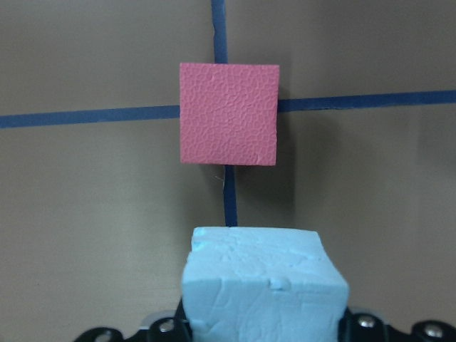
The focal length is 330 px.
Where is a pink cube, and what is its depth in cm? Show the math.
Pixel: (229, 115)
Edges: (227, 165), (229, 64)
Span in pixels = sqrt((229 - 227)**2 + (165 - 64)**2) = 101 px
True span ~ 5.9 cm
Depth = focal length * true span / span in pixels = 330 * 5.9 / 101 = 19.3 cm
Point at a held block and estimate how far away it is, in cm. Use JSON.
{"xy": [264, 286], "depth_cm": 11.9}
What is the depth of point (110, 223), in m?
0.27
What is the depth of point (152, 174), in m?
0.27
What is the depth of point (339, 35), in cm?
24.9
